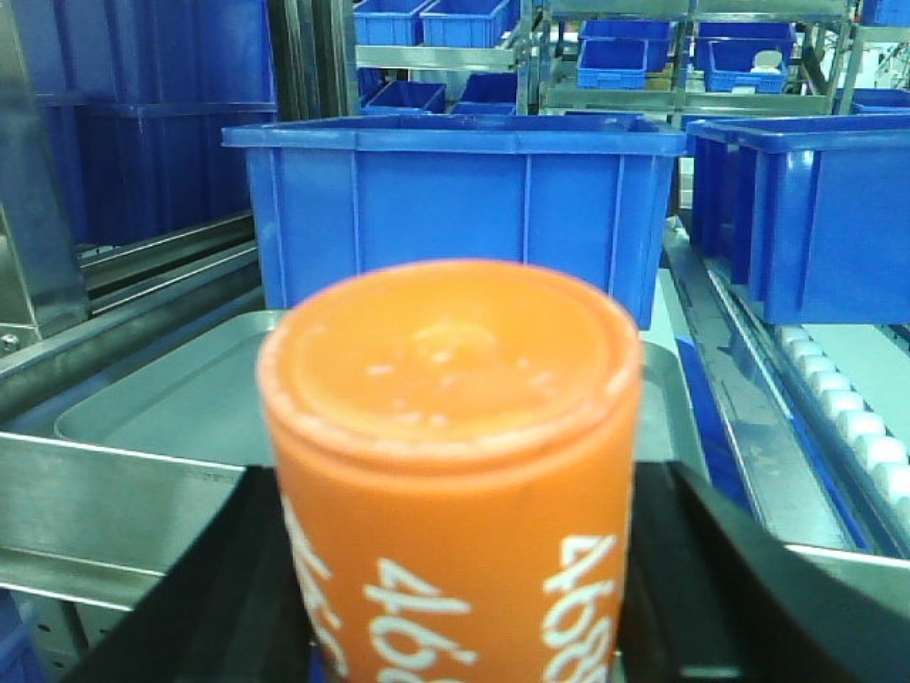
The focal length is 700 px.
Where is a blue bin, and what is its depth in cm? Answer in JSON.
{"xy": [455, 199], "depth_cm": 55.1}
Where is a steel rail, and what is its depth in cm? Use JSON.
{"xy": [115, 498], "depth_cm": 36.8}
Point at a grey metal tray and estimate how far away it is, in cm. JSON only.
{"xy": [158, 406], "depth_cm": 46.3}
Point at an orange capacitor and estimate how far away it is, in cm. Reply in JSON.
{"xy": [448, 429], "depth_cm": 7.1}
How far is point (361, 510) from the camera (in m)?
0.073
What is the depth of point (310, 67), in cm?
100.3
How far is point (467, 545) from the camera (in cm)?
7.2
